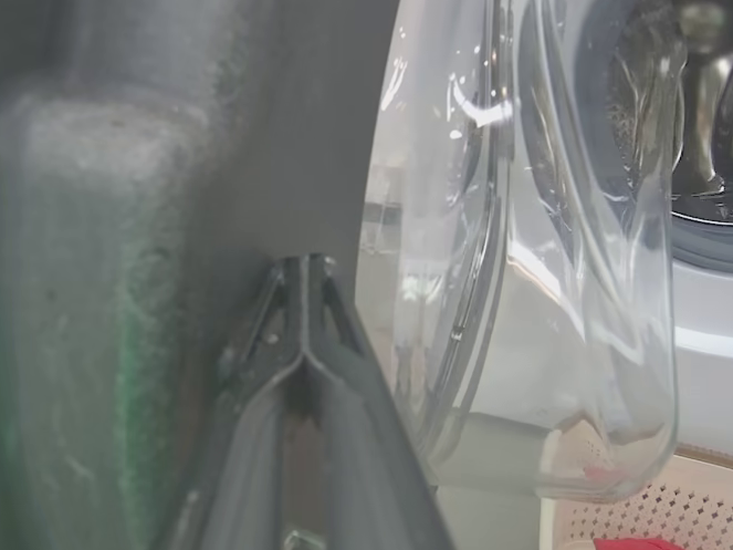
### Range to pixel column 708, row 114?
78.6 cm.

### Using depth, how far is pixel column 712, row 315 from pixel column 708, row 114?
37.7 cm.

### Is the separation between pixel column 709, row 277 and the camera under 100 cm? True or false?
True.

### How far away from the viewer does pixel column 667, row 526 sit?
61.0 cm.

